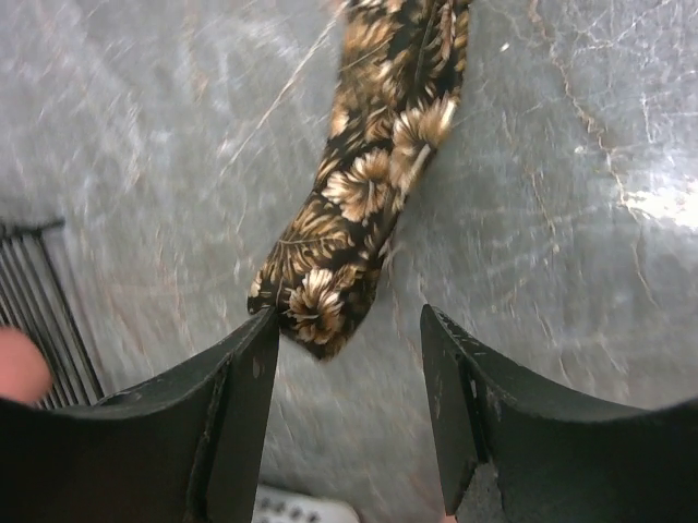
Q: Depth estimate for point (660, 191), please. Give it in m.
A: 0.128 m.
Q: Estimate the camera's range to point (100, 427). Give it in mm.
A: 44 mm.
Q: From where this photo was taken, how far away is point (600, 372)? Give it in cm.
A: 15.3 cm.
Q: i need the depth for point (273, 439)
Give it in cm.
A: 24.7 cm.
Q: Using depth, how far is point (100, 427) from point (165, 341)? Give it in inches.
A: 9.3 in.
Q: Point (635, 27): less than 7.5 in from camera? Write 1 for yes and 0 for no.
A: 1
